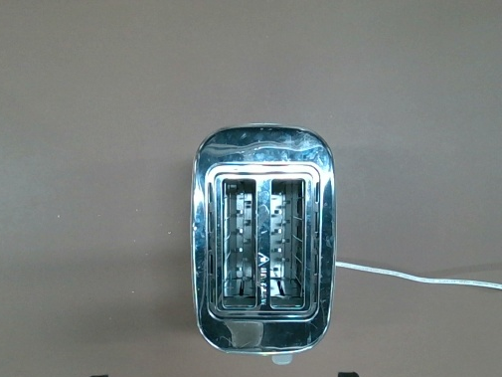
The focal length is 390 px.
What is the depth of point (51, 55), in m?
0.567
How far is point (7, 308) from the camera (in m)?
0.602
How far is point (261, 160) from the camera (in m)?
0.397
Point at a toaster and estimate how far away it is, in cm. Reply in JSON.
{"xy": [263, 250], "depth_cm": 41.0}
